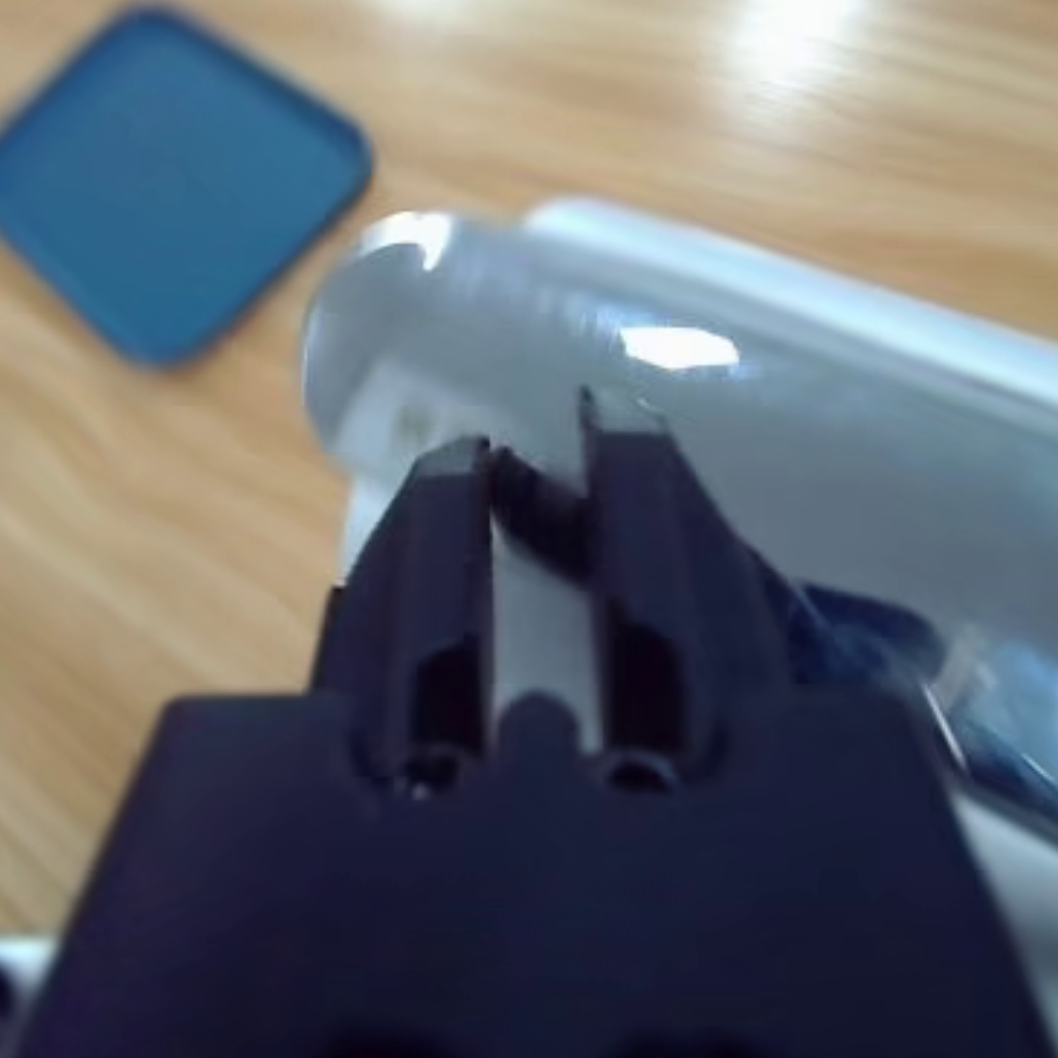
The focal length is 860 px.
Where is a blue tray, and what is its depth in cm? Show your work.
Position in the image: (166, 175)
Edge pixels: (54, 285), (270, 70)
Apparent span = √((270 - 54)² + (285 - 70)²) = 305 px
Actual span ≈ 16.6 cm
Distance from the camera = focal length · actual span / apparent span = 860 · 16.6 / 305 = 46.8 cm
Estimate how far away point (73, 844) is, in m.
0.349
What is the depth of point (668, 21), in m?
0.427
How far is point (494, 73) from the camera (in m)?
0.443
